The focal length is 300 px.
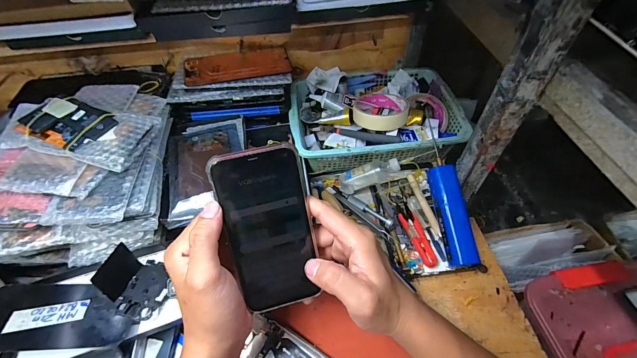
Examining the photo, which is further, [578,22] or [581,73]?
[581,73]

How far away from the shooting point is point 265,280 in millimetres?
279

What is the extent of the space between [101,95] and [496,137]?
50.0cm

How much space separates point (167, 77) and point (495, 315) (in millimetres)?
558

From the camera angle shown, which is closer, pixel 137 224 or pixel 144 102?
pixel 137 224

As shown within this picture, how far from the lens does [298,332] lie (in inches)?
13.68

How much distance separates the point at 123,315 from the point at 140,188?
13.9 centimetres

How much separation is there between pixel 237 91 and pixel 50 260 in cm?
32.9

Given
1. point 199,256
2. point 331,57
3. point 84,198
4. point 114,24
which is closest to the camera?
point 199,256

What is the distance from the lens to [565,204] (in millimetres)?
608

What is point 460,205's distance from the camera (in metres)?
0.386

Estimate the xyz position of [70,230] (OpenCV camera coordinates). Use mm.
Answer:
(-275, 57, 331)

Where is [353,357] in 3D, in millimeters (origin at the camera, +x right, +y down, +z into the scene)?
(38, 198, 331)

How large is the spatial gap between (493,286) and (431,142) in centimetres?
20.7

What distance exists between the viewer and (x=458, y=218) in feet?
1.259

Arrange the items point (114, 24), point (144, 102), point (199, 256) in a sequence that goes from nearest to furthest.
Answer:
point (199, 256)
point (114, 24)
point (144, 102)

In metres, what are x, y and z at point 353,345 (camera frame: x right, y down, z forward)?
(0.040, 0.190, 0.340)

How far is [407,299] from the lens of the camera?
0.880ft

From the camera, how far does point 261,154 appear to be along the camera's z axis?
9.83 inches

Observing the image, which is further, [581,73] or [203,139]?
[203,139]

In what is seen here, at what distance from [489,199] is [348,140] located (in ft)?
1.256

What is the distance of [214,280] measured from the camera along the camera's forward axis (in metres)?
0.226

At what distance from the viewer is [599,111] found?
9.37 inches
